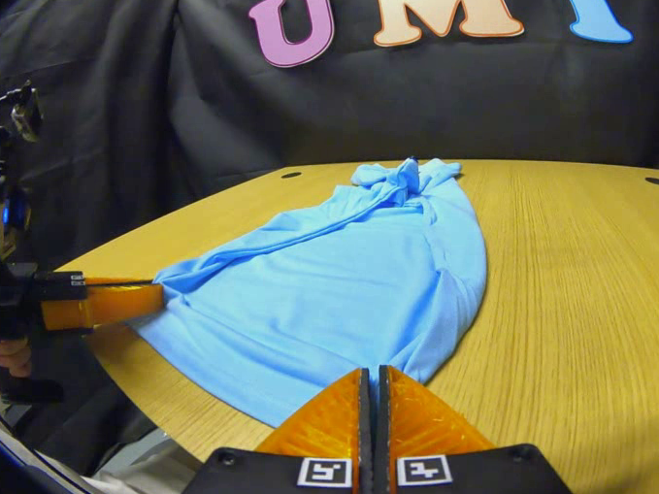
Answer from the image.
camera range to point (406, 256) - 271 mm
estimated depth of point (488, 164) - 569 mm
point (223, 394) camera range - 160 mm
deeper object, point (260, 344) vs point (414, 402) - point (260, 344)
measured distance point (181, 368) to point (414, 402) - 161 mm
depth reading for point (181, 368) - 185 mm
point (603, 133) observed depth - 447 mm
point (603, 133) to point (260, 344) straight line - 788 mm
